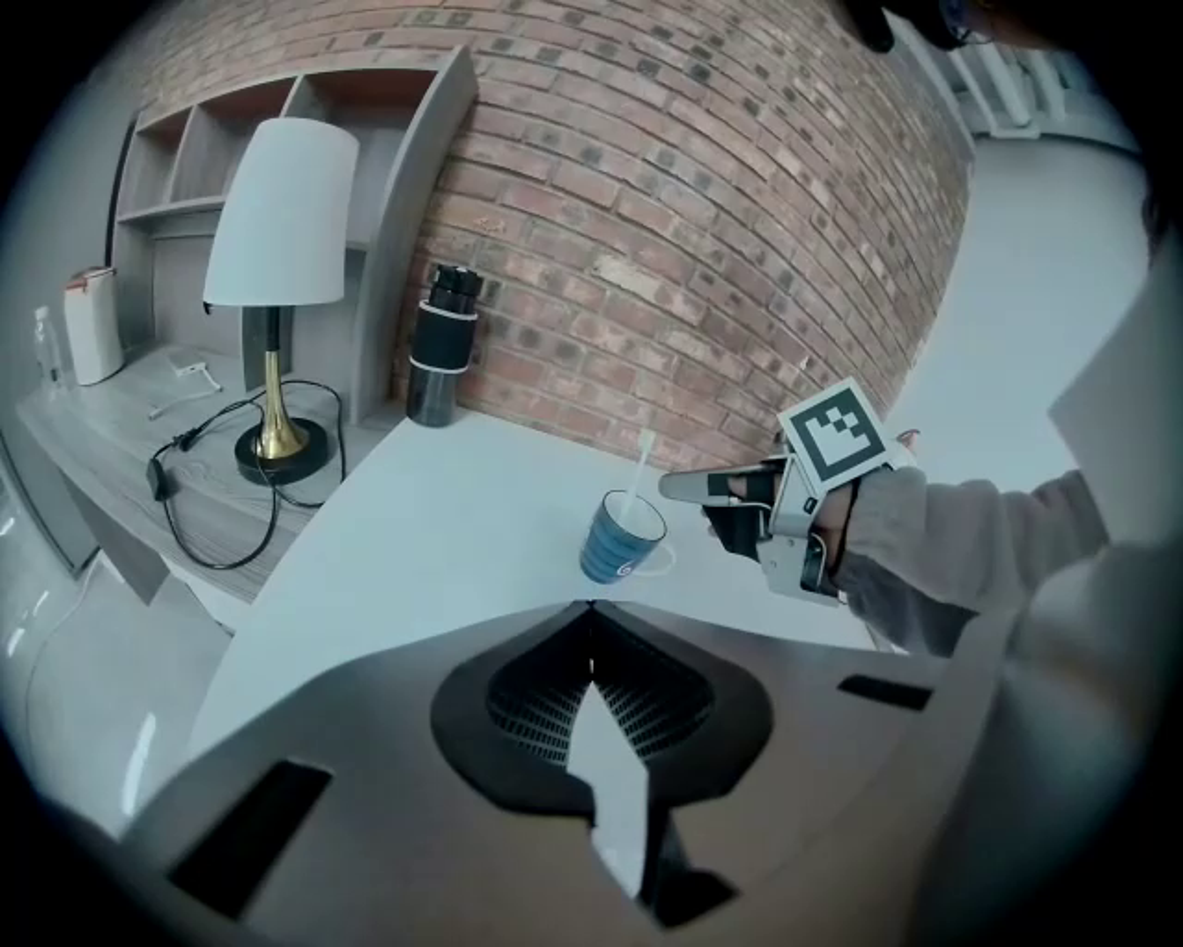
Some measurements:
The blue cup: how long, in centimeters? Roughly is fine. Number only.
11
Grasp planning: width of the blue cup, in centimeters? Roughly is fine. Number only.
6
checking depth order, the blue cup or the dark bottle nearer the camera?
blue cup
